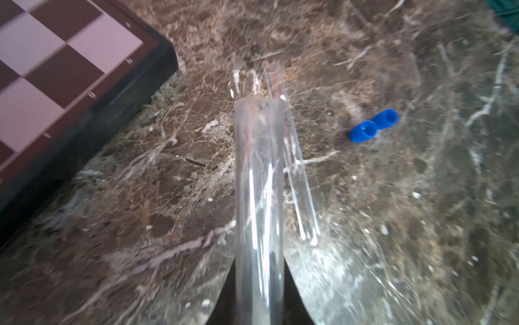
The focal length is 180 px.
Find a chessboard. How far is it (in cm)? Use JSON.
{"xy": [82, 57], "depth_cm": 12.0}
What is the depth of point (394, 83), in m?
0.206
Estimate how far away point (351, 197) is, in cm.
16.7
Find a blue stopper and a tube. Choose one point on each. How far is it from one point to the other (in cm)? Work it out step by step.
Blue stopper: at (363, 132), depth ≈ 16.2 cm
Tube: at (303, 203), depth ≈ 15.7 cm
Offset in the image plane ≈ 7.9 cm
Depth offset = 16.2 − 15.7 = 0.5 cm
Straight-line distance = √(offset in the image plane² + depth offset²) = √(7.9² + 0.5²) = 7.9 cm
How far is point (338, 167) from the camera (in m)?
0.171
